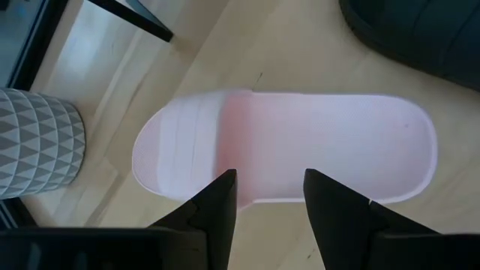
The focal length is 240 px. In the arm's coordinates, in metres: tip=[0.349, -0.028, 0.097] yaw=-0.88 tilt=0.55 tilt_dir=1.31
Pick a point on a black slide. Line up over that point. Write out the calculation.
Black slide: at (422, 32)
Going straight down, the gripper lands at: (291, 172)
Error right in the image ≈ 0.082 m
Error up in the image ≈ 0.082 m
Image right, in the arm's axes = (cos(yaw), sin(yaw)) = (cos(-0.88), sin(-0.88)) = (0.637, -0.771)
Image up, in the arm's axes = (-sin(yaw), cos(yaw)) = (0.771, 0.637)
Move = error right · image right + error up · image up = 0.082 · (0.637, -0.771) + 0.082 · (0.771, 0.637) = (0.115, -0.011) m
Goal = tip + move = (0.349, -0.028) + (0.115, -0.011) = (0.464, -0.039) m
Distance to move = √(0.115² + (-0.011)²) = 0.116 m
Lined up already (within 0.02 m)? 0.116 ≥ 0.02, so no
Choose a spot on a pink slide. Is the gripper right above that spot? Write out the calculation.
Pink slide: at (361, 137)
Going straight down, the gripper lands at: (291, 172)
Error right in the image ≈ 0.049 m
Error up in the image ≈ 0.025 m
Image right, in the arm's axes = (cos(yaw), sin(yaw)) = (cos(-0.88), sin(-0.88)) = (0.637, -0.771)
Image up, in the arm's axes = (-sin(yaw), cos(yaw)) = (0.771, 0.637)
Move = error right · image right + error up · image up = 0.049 · (0.637, -0.771) + 0.025 · (0.771, 0.637) = (0.050, -0.022) m
Goal = tip + move = (0.349, -0.028) + (0.050, -0.022) = (0.399, -0.050) m
Distance to move = √(0.050² + (-0.022)²) = 0.055 m
Lined up (within 0.02 m)? 0.055 ≥ 0.02, so no
